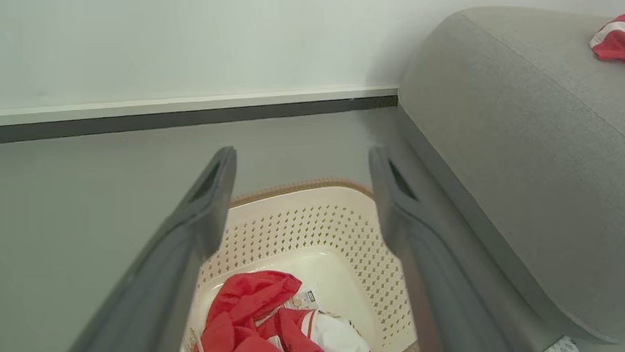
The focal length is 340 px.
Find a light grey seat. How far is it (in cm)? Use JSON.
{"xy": [577, 152], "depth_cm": 42.2}
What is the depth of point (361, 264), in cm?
51.1
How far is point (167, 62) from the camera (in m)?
0.58
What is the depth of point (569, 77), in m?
0.46
